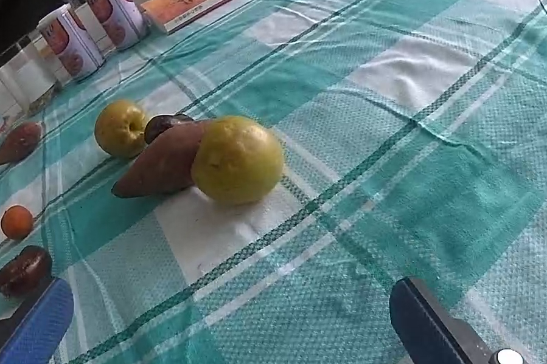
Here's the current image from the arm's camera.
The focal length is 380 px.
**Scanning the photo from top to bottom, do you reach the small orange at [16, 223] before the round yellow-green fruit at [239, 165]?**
no

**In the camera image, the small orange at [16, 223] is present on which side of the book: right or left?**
left

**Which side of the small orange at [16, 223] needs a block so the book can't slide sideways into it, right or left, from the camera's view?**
right

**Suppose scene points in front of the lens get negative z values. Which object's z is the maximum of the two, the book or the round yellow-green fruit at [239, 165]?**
the round yellow-green fruit

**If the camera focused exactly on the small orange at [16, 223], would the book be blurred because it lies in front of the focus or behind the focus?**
behind the focus

